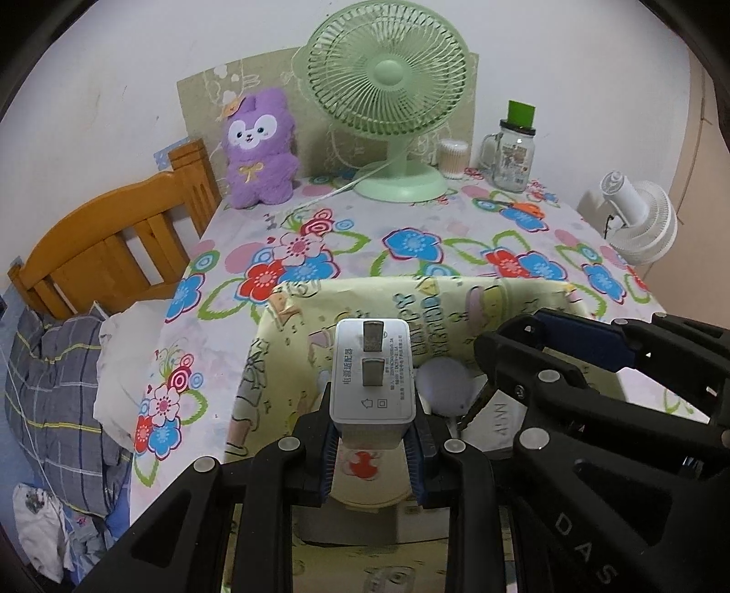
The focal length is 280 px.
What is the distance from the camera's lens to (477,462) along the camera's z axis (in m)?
0.066

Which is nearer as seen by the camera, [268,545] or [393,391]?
[268,545]

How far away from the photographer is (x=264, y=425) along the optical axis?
11.9cm

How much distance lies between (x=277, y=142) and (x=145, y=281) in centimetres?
54.2

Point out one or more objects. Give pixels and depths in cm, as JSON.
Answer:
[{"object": "white charger", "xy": [372, 374], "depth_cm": 8.6}]

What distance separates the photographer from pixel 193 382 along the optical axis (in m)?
0.226

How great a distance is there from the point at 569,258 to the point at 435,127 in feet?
0.885

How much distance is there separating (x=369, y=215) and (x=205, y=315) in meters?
0.266

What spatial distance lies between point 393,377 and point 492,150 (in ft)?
1.965

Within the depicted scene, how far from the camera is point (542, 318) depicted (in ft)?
0.378

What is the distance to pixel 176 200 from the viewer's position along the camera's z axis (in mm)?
447

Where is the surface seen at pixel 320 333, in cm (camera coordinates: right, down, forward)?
(-3.1, 1.0, 18.3)

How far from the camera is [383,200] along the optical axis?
0.429 metres

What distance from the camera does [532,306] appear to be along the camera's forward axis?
162 millimetres

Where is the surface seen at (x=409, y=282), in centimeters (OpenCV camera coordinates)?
(2.3, -2.1, 15.6)

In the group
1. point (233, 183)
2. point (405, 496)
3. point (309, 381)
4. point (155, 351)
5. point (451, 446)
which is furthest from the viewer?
point (233, 183)

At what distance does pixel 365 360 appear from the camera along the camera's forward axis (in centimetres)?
8.5

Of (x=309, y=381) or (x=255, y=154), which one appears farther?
(x=255, y=154)
